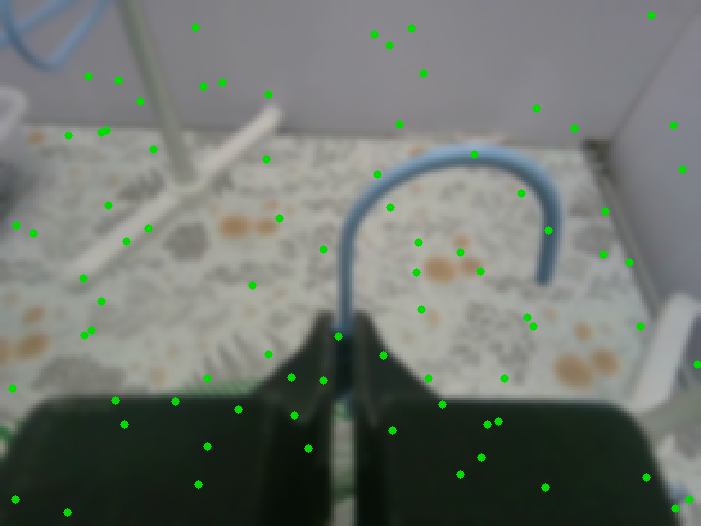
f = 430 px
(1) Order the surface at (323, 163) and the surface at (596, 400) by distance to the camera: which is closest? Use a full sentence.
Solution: Of the surface at (323, 163) and the surface at (596, 400), the camera is closer to the surface at (596, 400).
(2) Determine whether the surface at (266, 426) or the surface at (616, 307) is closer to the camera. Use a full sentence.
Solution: Of the surface at (616, 307) and the surface at (266, 426), the one nearer the lens is the surface at (266, 426).
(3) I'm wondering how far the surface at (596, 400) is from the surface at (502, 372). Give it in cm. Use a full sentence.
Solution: The 3D distance between the surface at (502, 372) and the surface at (596, 400) comes to 9.8 cm.
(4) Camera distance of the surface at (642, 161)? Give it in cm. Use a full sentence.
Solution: The z-distance from the camera to the surface at (642, 161) is 60.4 cm.
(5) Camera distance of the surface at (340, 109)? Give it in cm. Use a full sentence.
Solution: The surface at (340, 109) is at a depth of 65.1 cm.
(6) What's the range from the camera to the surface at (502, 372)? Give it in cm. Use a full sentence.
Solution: The distance from the camera to the surface at (502, 372) comes out to 45.3 cm.
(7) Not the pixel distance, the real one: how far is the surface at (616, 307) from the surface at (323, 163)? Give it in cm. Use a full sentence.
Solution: The direct distance between the surface at (616, 307) and the surface at (323, 163) works out to 42.0 cm.
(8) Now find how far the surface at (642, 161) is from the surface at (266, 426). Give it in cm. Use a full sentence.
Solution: Measured in 3D, the distance from the surface at (266, 426) to the surface at (642, 161) is 72.7 cm.
